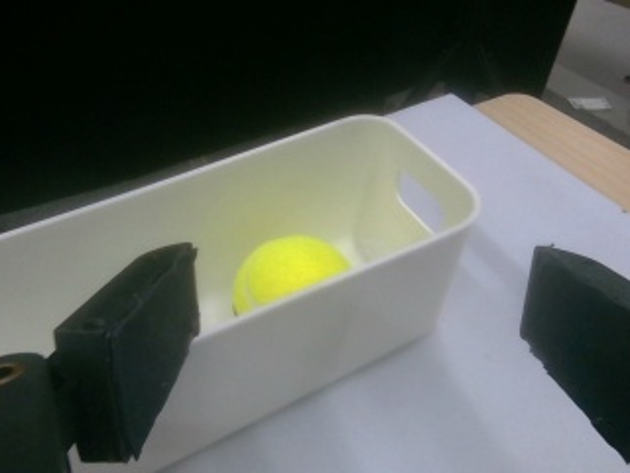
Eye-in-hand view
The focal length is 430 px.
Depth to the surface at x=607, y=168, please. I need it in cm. approx. 37.0 cm
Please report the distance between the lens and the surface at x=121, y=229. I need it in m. approx. 0.208 m
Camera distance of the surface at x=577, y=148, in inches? approx. 15.4 in
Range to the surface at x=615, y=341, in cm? approx. 7.2 cm
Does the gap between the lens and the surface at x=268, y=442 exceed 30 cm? no
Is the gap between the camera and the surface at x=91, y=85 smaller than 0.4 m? no
